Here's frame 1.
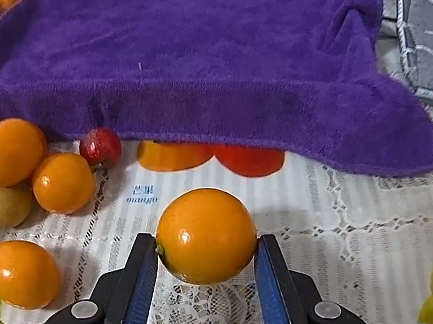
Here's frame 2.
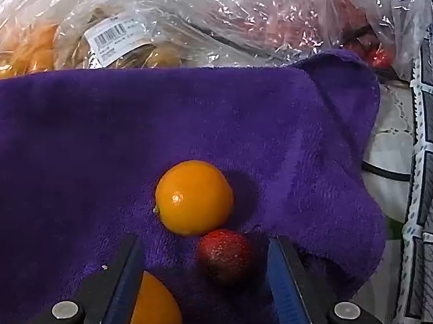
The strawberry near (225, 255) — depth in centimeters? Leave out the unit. 13.3
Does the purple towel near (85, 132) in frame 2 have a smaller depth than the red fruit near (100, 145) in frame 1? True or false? False
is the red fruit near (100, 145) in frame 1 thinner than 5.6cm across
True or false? True
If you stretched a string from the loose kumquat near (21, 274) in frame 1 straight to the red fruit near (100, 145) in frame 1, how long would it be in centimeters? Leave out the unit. 8.0
